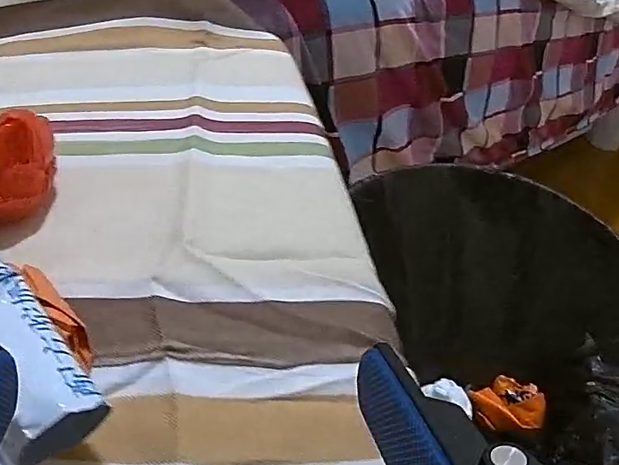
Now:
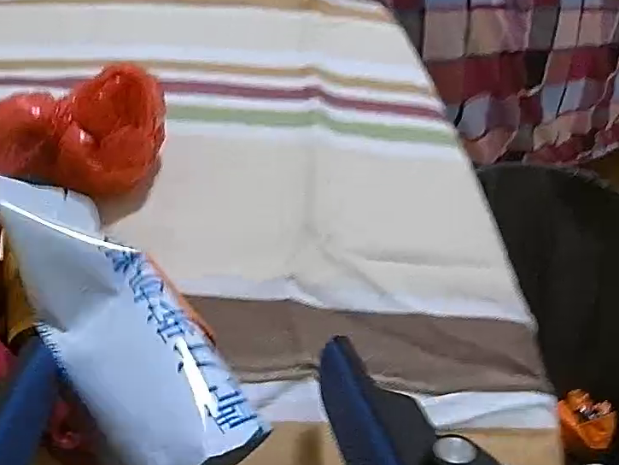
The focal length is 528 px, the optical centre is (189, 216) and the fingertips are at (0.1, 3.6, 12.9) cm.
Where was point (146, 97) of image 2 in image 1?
[33, 137]
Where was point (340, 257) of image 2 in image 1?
[202, 258]
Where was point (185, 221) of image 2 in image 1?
[71, 238]
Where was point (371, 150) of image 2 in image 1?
[242, 166]
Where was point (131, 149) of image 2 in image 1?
[24, 181]
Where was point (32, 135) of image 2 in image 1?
out of view
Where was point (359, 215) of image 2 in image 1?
[224, 222]
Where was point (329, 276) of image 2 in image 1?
[189, 274]
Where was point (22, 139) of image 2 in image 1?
out of view
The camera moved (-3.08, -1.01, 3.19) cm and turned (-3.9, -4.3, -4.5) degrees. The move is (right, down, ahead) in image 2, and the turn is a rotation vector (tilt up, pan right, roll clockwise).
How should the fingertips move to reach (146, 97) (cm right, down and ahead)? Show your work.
Match in image 1: (33, 137)
Lens distortion: too large to triangulate
Depth ≈ 18.5 cm
Right of the camera = (x − centre x) × depth / focal length = (146 − 189) × 18.5 / 528 = -1.5 cm
Down from the camera = (y − centre y) × depth / focal length = (97 − 216) × 18.5 / 528 = -4.2 cm
Offset = (right, down, depth) − fingertips = (-1.5, -4.2, 18.5) − (0.1, 3.6, 12.9) = (-1.6, -7.8, 5.6) cm
Between the fingers? no
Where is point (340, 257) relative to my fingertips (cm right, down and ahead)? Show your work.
Match in image 1: (202, 258)
Lens distortion: small
Without the rotation = (202, 258) rotated by (3.9, 4.3, 4.5) degrees = (240, 225)
Parallax in x = 240 − 340 = -100 px
Pixels from centre = 240 − 189 = 51 px
Depth = (focal length × move right − pixels from centre × move ahead) / parallax = (528 × (-3.08) − 51 × 3.19) / (-100) = (-1626.24 − 162.69) / (-100) = -1788.93 / (-100) = 17.9 cm
Right of the camera ≈ 5.3 cm
Down from the camera ≈ 1.4 cm
Offset = (right, down, depth) − fingertips = (5.3, 1.4, 17.9) − (0.1, 3.6, 12.9) = (5.2, -2.2, 5.0) cm
Between the fingers? no
